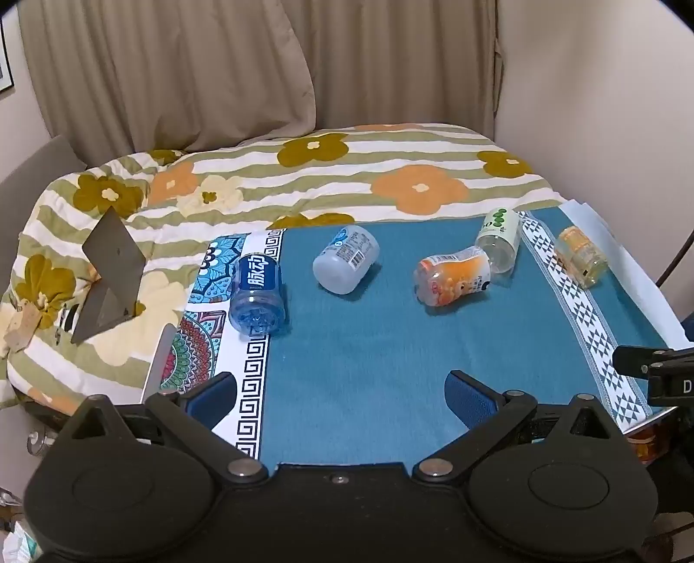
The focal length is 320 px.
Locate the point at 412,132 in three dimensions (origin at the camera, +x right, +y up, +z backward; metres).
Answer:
(0.286, 0.678, -1.148)

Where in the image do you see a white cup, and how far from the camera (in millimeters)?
[346, 259], 381 millimeters

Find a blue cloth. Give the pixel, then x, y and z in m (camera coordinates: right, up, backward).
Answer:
[369, 347], at (0.032, -0.051, -0.362)

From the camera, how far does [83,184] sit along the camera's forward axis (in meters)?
0.902

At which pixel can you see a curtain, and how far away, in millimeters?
(174, 65), 1012 millimeters

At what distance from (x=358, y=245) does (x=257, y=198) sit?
0.688 m

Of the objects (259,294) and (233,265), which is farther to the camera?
(233,265)

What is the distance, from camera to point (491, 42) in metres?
0.949

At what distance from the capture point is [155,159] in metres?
1.254

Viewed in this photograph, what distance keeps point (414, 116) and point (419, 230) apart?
117.9 centimetres

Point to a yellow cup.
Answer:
(581, 257)

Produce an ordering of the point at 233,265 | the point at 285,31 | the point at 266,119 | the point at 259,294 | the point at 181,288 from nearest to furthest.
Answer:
the point at 259,294 < the point at 233,265 < the point at 181,288 < the point at 285,31 < the point at 266,119

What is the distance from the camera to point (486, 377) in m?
0.322

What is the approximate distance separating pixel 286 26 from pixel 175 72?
55.5cm

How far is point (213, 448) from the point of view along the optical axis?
6.5 cm

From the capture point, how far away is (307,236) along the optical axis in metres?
0.504

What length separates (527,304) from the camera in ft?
1.244

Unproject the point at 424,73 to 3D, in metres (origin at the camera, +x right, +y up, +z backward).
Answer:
(0.380, 1.043, -1.175)

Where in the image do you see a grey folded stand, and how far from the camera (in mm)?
[109,277], 605 mm

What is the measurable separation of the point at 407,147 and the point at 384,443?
1.065 metres

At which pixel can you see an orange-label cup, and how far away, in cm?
(453, 275), 35.2 cm

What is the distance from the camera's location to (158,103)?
44.14 inches

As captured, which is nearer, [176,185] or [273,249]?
[273,249]
